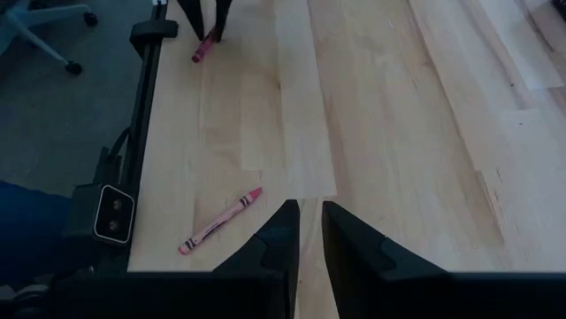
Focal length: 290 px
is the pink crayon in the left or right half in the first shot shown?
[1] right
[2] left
[2] left
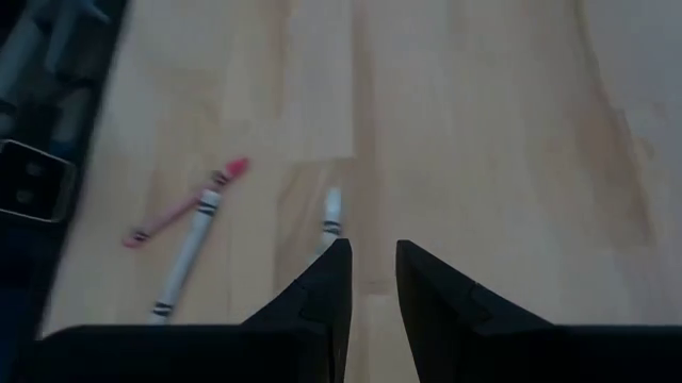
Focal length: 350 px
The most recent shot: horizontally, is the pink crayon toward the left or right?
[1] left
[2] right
[1] left
